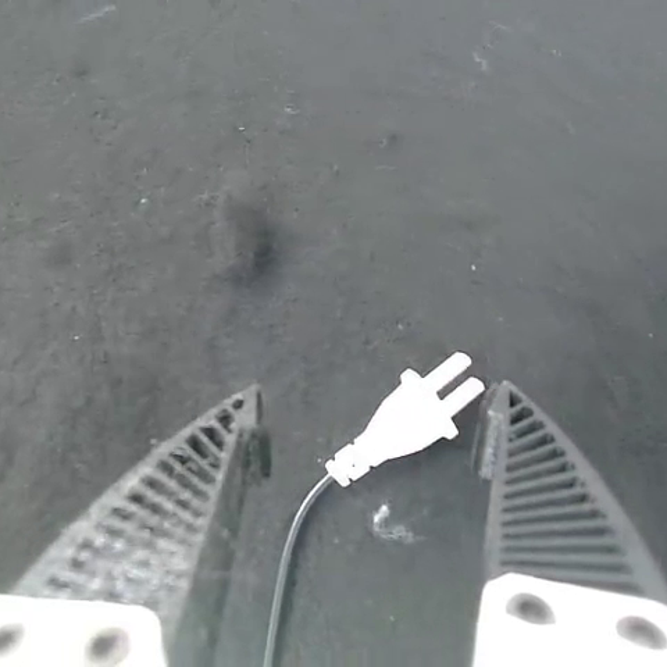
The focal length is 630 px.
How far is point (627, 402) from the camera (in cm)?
19.6
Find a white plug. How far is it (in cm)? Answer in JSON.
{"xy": [412, 417], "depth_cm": 19.3}
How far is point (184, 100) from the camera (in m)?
0.252
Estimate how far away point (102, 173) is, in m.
0.240
